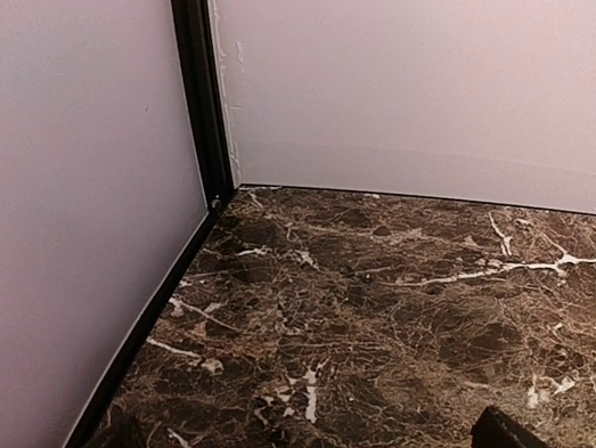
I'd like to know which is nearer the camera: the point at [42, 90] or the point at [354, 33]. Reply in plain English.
Of the point at [42, 90] and the point at [354, 33], nearest the camera position is the point at [42, 90].
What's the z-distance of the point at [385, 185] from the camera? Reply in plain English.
The image puts the point at [385, 185] at a depth of 45.0 cm.
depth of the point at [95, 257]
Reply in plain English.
The image puts the point at [95, 257] at a depth of 28.4 cm.
